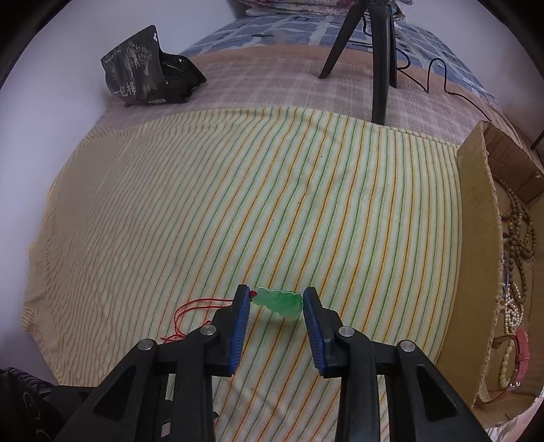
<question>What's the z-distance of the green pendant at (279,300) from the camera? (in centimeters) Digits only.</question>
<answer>13.2</answer>
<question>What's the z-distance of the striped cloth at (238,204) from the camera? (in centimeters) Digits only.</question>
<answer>17.3</answer>
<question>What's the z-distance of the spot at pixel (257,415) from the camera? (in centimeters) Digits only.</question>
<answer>11.4</answer>
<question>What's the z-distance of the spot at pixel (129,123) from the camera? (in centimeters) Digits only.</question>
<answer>26.8</answer>
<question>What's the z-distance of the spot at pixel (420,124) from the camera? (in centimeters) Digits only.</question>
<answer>18.2</answer>
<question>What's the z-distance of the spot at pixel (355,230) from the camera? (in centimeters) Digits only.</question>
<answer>15.0</answer>
